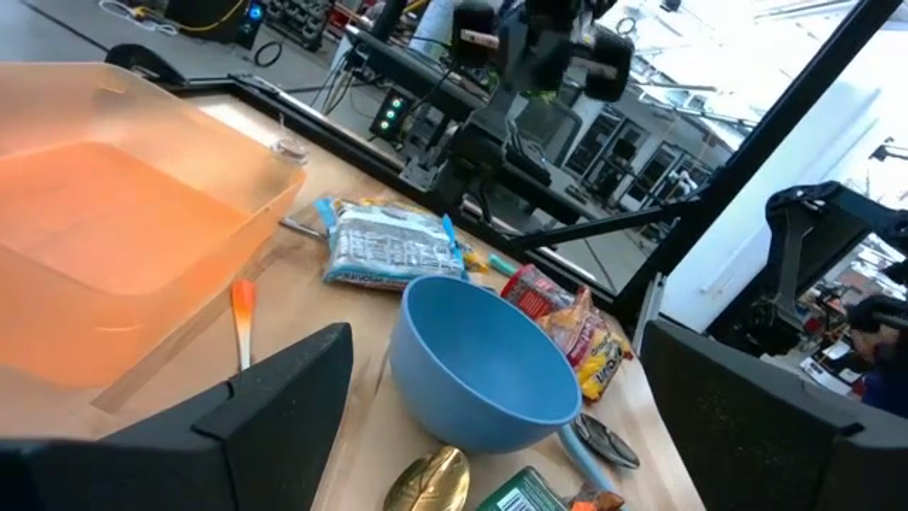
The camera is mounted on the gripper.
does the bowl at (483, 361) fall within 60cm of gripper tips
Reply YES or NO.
YES.
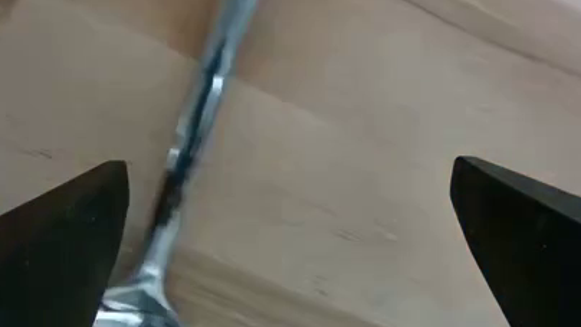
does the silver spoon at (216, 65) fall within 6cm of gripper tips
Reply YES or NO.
YES.
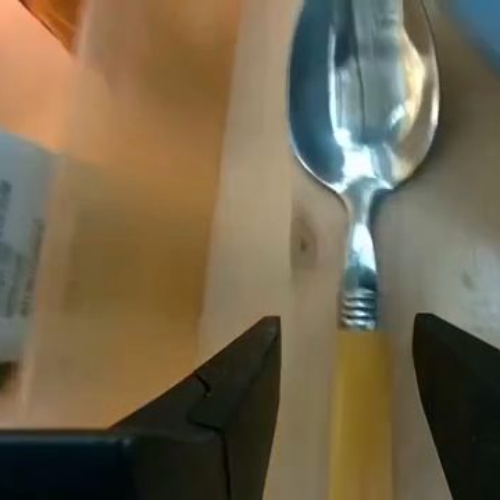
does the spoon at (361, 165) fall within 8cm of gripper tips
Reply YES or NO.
YES.
